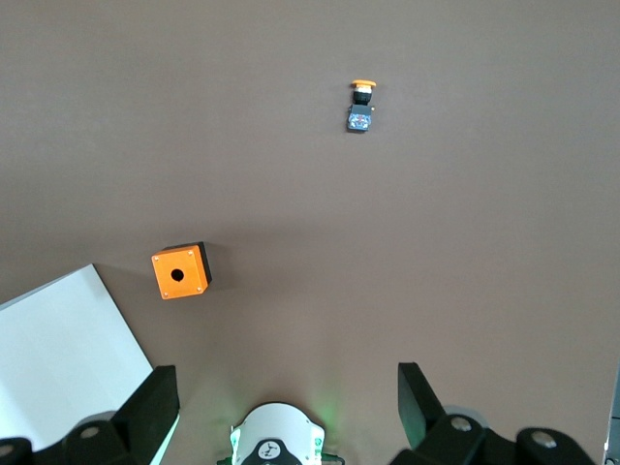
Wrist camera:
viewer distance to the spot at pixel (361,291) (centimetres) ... 69.6
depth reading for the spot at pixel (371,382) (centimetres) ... 73.6
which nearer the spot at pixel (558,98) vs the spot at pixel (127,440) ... spot at pixel (127,440)
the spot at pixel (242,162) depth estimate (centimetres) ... 64.7
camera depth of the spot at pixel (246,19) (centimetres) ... 59.8
